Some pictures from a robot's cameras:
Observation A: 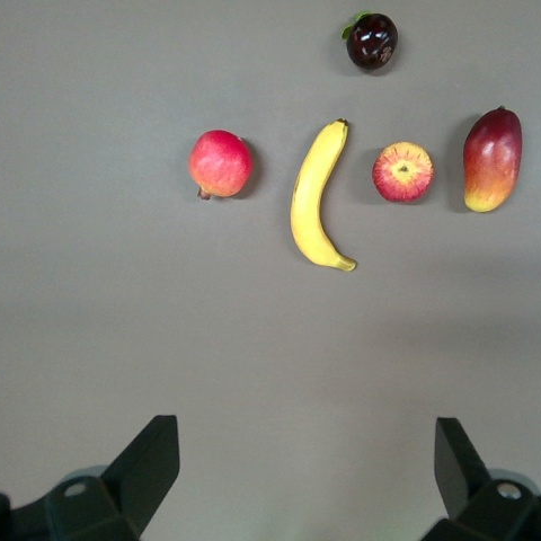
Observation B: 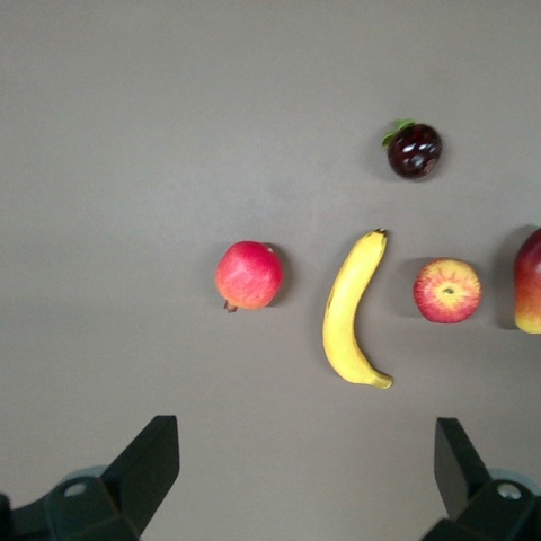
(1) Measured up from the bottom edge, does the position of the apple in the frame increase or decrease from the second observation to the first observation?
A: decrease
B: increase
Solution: B
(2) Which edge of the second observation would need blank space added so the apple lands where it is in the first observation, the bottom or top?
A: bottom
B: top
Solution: A
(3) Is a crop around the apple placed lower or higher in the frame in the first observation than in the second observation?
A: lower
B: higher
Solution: B
